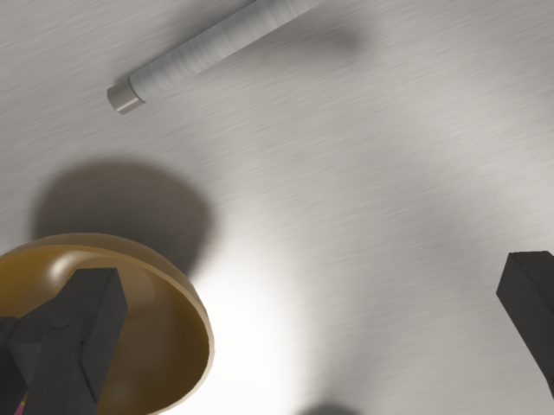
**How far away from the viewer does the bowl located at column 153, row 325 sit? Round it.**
Roughly 29 cm.

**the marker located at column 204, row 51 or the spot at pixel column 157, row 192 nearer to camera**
The marker located at column 204, row 51.

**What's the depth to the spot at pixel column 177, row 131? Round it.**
Roughly 23 cm.

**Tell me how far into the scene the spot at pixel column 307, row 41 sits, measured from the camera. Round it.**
Roughly 21 cm.

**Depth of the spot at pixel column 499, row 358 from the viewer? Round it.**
Roughly 33 cm.

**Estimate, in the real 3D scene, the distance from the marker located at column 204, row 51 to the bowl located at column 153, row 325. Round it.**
Roughly 17 cm.

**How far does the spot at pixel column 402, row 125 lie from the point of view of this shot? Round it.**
Roughly 23 cm.

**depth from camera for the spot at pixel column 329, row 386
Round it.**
Roughly 34 cm.

